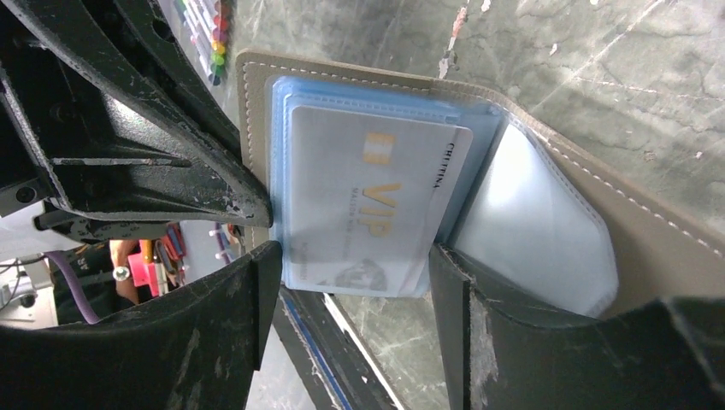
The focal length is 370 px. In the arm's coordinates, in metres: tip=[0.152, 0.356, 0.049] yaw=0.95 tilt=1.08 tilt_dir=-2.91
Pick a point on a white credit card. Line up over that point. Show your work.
White credit card: at (374, 166)
Spot straight below the gripper: (354, 249)
Offset right in the image ≈ 0.022 m
Offset up in the image ≈ 0.037 m
Image right, in the arm's axes = (cos(yaw), sin(yaw)) = (cos(0.95), sin(0.95)) = (0.582, 0.813)
Image up, in the arm's axes = (-sin(yaw), cos(yaw)) = (-0.813, 0.582)
Move = offset right × image right + offset up × image up = 0.022 × (0.582, 0.813) + 0.037 × (-0.813, 0.582) = (-0.017, 0.039) m
Goal = tip + move = (0.152, 0.356) + (-0.017, 0.039) = (0.135, 0.395) m
Length of the move = √((-0.017)² + 0.039²) = 0.043 m
Lined up before the move (within 0.02 m)? 0.043 ≥ 0.02, so no
